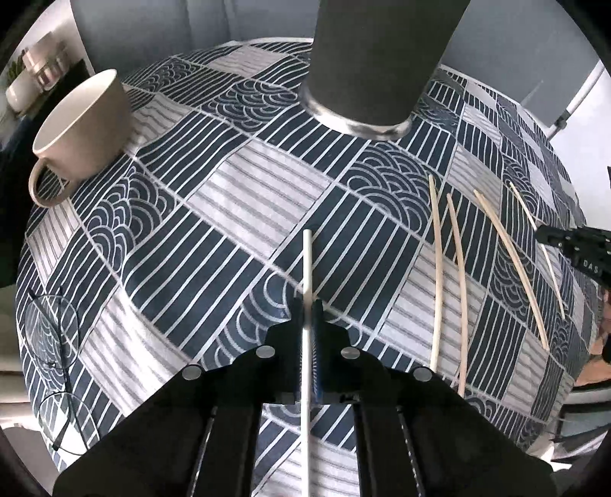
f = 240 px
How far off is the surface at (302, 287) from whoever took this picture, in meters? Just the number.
0.135
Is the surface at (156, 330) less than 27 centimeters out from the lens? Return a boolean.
True
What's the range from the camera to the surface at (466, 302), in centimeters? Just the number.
13.9
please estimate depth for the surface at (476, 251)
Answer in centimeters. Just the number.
15.8
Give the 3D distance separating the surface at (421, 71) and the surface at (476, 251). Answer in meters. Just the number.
0.149
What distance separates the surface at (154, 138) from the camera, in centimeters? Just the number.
16.2
